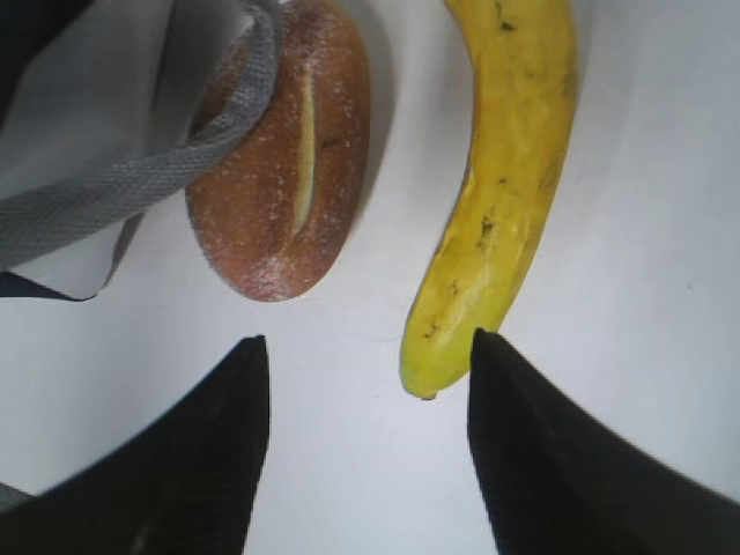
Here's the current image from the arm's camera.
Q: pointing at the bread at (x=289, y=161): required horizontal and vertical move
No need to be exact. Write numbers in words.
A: Left one inch; up one inch
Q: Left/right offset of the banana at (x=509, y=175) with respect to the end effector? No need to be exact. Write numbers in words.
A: Right two inches
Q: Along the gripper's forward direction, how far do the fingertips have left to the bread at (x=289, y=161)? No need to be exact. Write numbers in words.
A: Four inches
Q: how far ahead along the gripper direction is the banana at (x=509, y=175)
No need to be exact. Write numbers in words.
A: Four inches
